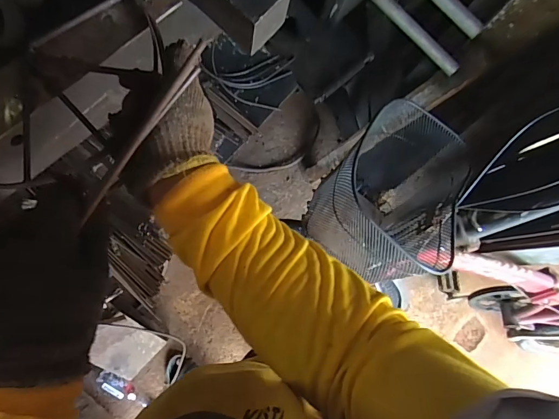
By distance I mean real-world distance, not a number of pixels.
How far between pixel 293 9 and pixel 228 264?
883 mm

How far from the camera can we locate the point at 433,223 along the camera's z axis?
2.437 feet

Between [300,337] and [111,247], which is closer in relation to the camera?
[300,337]

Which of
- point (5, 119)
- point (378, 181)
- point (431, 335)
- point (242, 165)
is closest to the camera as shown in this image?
point (431, 335)

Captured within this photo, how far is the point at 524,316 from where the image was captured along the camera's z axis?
1.126 m

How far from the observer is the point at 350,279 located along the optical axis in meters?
0.308

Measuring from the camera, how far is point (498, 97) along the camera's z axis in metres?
0.868

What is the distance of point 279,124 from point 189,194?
109.0 centimetres

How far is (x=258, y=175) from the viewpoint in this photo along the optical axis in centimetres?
134.9

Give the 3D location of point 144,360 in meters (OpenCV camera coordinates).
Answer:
(-0.401, 0.450, 1.112)

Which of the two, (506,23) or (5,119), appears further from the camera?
(506,23)

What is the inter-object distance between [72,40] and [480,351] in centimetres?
154.4

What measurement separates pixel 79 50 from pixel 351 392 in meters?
0.363

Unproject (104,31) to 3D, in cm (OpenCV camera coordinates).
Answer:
(-16.0, -16.1, 35.4)

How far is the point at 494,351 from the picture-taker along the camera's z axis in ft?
4.624

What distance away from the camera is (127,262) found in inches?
33.44

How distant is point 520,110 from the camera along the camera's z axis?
31.75 inches

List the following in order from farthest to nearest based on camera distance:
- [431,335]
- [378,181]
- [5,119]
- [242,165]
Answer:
[242,165] → [378,181] → [5,119] → [431,335]

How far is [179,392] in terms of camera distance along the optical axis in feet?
1.211

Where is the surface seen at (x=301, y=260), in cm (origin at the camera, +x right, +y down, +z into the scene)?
(1.7, 4.0, 30.4)

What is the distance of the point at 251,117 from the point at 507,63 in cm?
56.4

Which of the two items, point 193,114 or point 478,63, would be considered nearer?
point 193,114

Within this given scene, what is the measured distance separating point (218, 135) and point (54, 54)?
1.893 ft
